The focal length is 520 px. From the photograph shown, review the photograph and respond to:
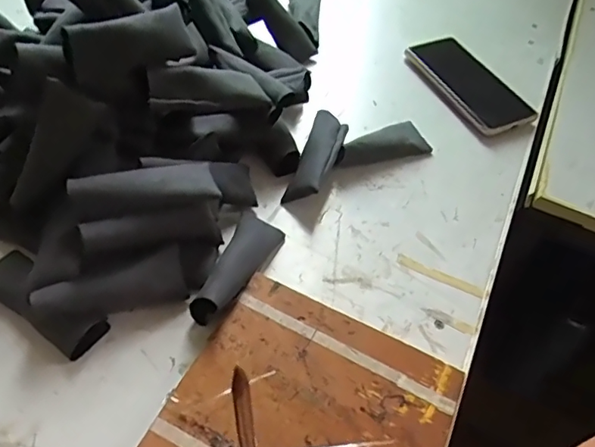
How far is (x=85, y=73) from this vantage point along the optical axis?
0.376 m

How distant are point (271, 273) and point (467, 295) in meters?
0.165

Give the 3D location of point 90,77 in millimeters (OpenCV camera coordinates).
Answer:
(-152, -107, 380)

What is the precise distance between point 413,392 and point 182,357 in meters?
0.168

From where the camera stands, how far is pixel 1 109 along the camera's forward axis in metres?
0.401

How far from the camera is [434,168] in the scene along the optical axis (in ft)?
1.676

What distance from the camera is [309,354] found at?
377 millimetres

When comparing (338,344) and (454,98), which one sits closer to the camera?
(338,344)

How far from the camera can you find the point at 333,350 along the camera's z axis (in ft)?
1.251

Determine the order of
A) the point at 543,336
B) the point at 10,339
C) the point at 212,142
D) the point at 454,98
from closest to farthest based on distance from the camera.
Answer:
the point at 10,339 → the point at 212,142 → the point at 454,98 → the point at 543,336

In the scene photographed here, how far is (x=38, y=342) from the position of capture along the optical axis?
0.376m

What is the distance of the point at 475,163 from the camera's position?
52.8cm

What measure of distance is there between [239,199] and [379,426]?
8.49 inches

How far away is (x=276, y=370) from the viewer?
367 mm

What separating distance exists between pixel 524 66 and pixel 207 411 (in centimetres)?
60.3

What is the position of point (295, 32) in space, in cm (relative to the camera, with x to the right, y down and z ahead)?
(-0.2, -22.2, 60.4)

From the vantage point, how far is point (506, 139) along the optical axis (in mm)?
542

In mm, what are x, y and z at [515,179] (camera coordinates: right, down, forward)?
(218, -44, 519)

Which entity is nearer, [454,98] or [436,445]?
[436,445]

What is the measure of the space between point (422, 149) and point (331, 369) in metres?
0.259

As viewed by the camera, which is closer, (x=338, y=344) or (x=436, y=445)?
(x=436, y=445)

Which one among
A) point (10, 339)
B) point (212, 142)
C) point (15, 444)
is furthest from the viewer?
point (212, 142)

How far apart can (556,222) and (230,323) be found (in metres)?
0.342
